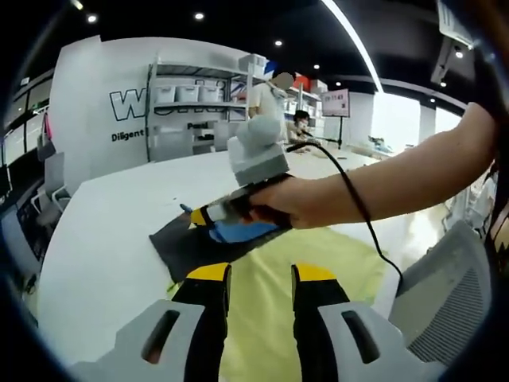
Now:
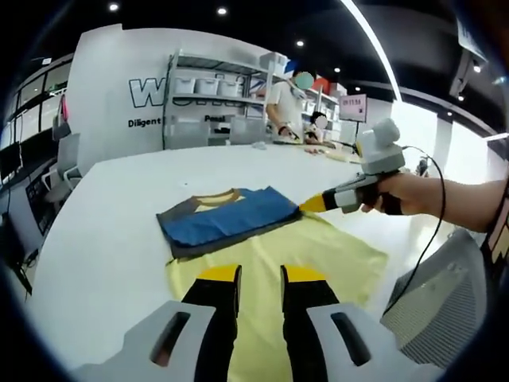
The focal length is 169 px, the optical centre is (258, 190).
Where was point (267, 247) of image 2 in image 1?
[267, 259]
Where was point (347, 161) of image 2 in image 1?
[335, 157]
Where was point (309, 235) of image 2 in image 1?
[307, 240]
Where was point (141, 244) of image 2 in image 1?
[137, 268]
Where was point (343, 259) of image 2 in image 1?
[344, 260]
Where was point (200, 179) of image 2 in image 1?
[188, 191]
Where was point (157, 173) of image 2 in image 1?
[144, 189]
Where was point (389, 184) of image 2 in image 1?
moved
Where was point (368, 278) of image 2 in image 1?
[371, 276]
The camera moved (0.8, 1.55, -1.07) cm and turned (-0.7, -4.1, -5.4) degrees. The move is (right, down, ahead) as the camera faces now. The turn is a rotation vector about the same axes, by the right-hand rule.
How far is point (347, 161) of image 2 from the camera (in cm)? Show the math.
In image 1: (335, 157)
Lens distortion: too large to triangulate
Depth ≈ 97.6 cm
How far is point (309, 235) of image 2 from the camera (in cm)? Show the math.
In image 1: (307, 240)
Lens distortion: small
With the camera's turn undone = (307, 240) rotated by (0.7, 4.1, 5.4) degrees = (315, 244)
Disparity in y = 244 - 235 = 9 px, too small to triangulate
Depth ≈ 32.0 cm
